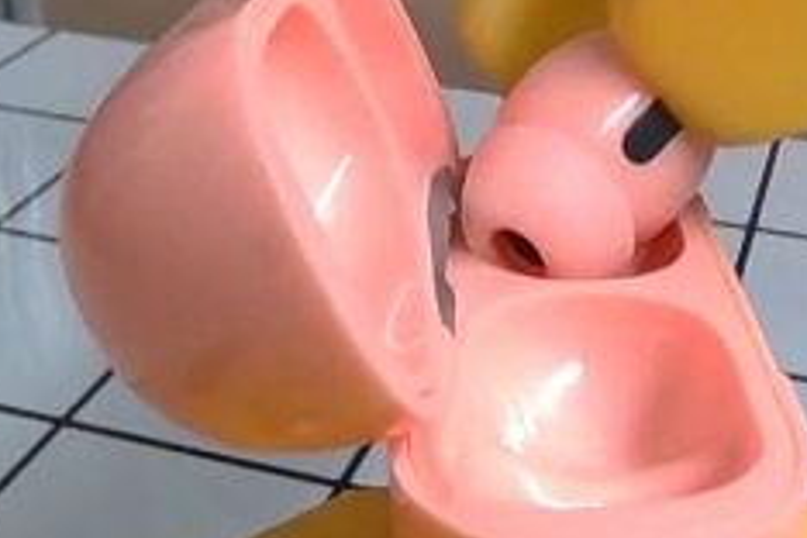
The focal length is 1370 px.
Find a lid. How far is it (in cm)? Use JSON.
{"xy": [263, 184], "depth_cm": 5.8}
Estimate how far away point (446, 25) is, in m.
0.760
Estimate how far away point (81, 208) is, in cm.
6.2
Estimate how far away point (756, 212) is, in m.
0.592
